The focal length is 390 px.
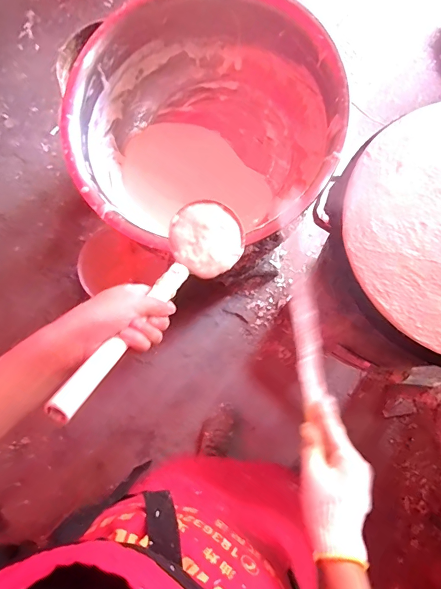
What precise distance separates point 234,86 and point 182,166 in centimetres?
22.1

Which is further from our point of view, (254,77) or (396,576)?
(396,576)

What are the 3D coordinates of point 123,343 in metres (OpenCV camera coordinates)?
(-0.089, 0.046, 0.368)

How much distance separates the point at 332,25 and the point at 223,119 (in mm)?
1043

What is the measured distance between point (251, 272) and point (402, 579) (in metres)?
1.02

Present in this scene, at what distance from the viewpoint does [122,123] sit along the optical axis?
0.88 meters

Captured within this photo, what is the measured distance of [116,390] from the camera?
4.052 feet

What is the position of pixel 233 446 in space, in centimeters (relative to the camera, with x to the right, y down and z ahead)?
(4.4, 49.6, 125.8)

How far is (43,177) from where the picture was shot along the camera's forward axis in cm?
146.8

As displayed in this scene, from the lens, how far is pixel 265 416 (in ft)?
4.15

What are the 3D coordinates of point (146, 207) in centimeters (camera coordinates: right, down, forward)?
(-15.4, -18.2, 84.7)

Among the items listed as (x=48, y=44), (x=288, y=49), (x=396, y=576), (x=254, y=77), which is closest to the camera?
(x=288, y=49)

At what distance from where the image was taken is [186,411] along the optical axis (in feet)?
4.23

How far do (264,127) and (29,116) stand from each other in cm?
105.5

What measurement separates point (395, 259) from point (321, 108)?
41.0cm

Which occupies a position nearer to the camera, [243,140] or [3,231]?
[243,140]

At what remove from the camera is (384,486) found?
3.921 ft

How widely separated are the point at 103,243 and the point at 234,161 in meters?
0.51

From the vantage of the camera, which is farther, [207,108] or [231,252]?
[207,108]

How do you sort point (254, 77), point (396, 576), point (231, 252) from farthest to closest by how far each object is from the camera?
1. point (396, 576)
2. point (254, 77)
3. point (231, 252)

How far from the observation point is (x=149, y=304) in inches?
15.33

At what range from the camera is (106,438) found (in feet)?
4.07

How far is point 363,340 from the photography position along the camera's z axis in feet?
2.29
